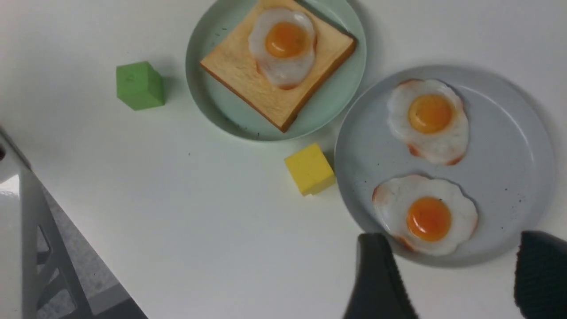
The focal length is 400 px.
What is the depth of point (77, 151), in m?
0.442
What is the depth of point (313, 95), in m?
0.414
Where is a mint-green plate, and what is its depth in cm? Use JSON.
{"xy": [223, 107], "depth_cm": 42.6}
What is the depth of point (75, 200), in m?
0.427
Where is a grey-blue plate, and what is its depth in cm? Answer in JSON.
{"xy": [502, 174], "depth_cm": 36.7}
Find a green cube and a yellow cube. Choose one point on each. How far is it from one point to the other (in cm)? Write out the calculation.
Green cube: at (138, 79), depth: about 41.2 cm
Yellow cube: at (308, 165), depth: about 36.4 cm
Difference in the image plane: about 19.2 cm
Depth difference = 41.2 - 36.4 = 4.8 cm
Straight-line distance = sqrt(difference in the image plane^2 + depth difference^2) = sqrt(19.2^2 + 4.8^2) = 19.8 cm
